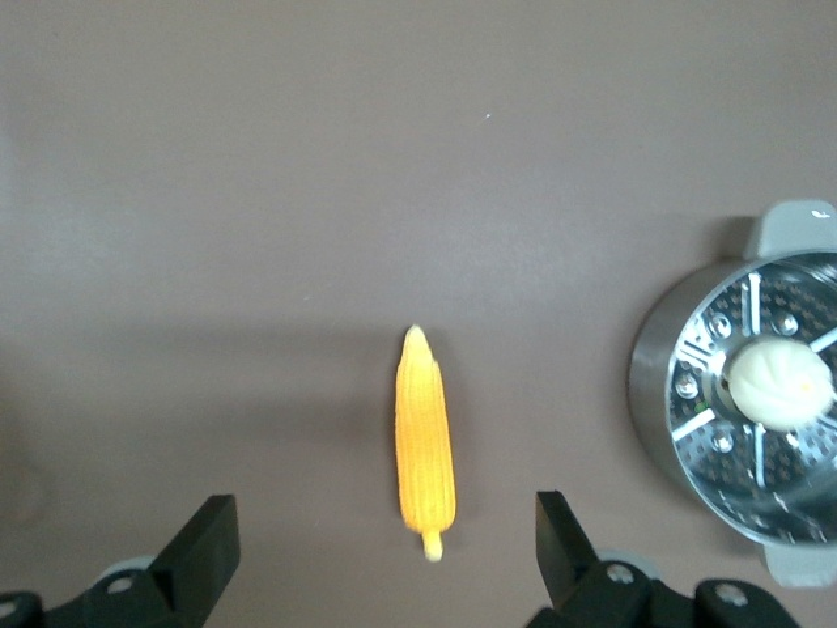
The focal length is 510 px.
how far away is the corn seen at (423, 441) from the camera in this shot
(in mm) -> Maybe 434 mm.
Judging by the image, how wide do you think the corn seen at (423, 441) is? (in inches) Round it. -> It measures about 2 in.
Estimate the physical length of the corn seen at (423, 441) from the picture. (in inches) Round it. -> Looks like 8 in.
